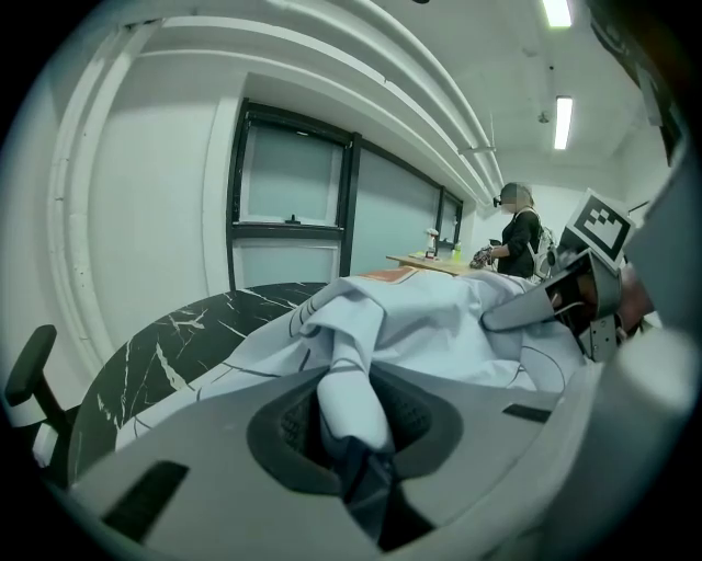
Would you say pixel (434, 220) is behind pixel (295, 224), depth-wise, from the camera's view? Reply YES or NO.
YES
From where this photo was taken, how far away is pixel (316, 267)? Round it. Use a full sentence.
The estimated depth of pixel (316, 267) from the camera is 1.4 m.
Estimate the true distance between pixel (434, 220) and pixel (203, 365). Round it. Use a full sentence.
From pixel (434, 220) to pixel (203, 365) it is 2.7 m.
Please verify whether the lens is less than 4 m from pixel (452, 192). Reply YES or NO.
YES
Please give distance of pixel (452, 192) from pixel (316, 267). Round it. Use a full sentence.
Taking depth into account, pixel (452, 192) and pixel (316, 267) are 2.5 m apart.
distance camera pixel (203, 365)
Round it. Use a full sentence.
Pixel (203, 365) is at a depth of 0.2 m.
From the camera's point of view, which is nearer: pixel (489, 204) or pixel (393, 127)? Use a full sentence.
In this photo, of pixel (489, 204) and pixel (393, 127), the one closer to the camera is pixel (393, 127).
